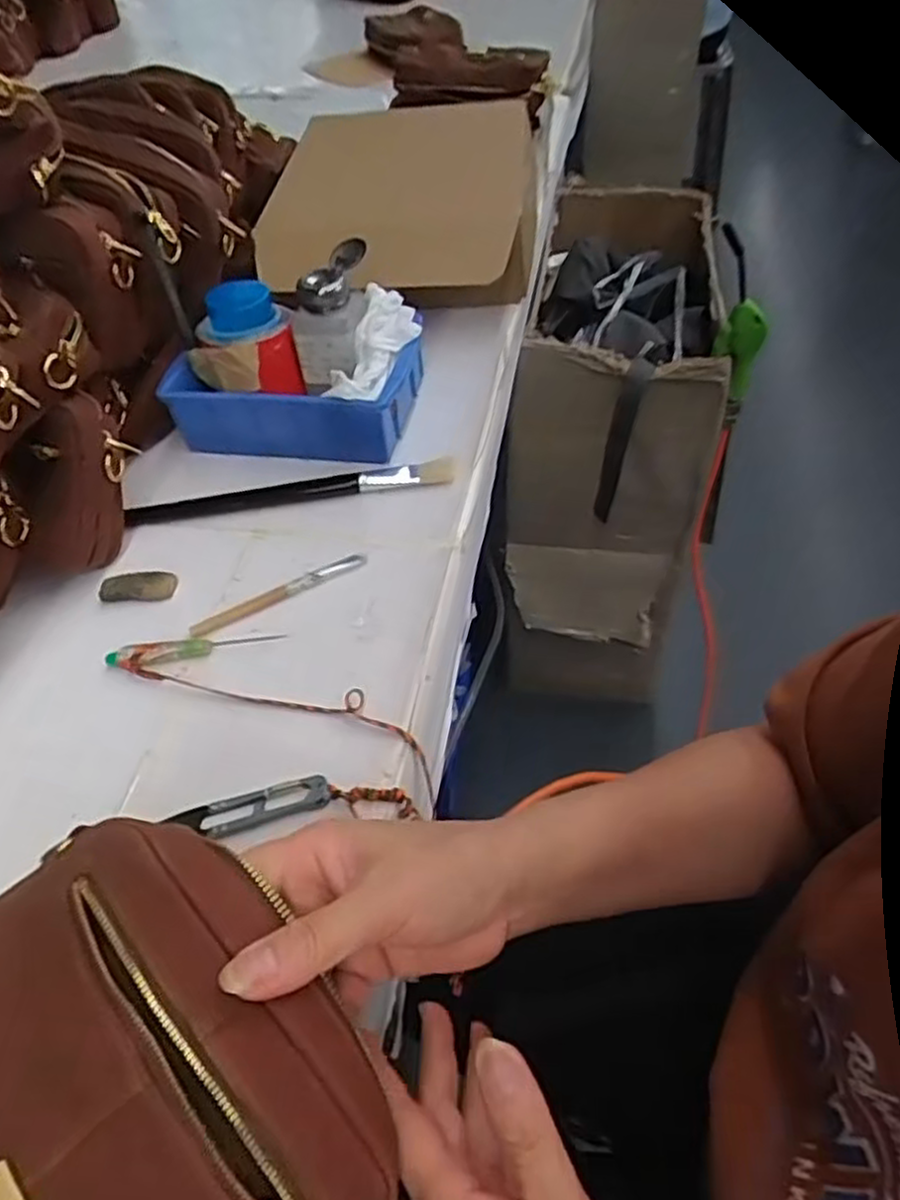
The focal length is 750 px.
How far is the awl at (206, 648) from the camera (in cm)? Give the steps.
Edge pixels: (104, 657), (284, 639)
Actual size ≈ 11.8 cm
Apparent size = √((284 − 104)² + (657 − 639)²) = 181 px
Depth = focal length × actual size ÷ apparent size = 750 × 11.8 ÷ 181 = 48.9 cm
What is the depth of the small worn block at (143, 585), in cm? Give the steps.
Edge pixels: (99, 588), (178, 586)
Actual size ≈ 5.6 cm
Apparent size = √((178 − 99)² + (588 − 586)²) = 79 px
Depth = focal length × actual size ÷ apparent size = 750 × 5.6 ÷ 79 = 53.2 cm
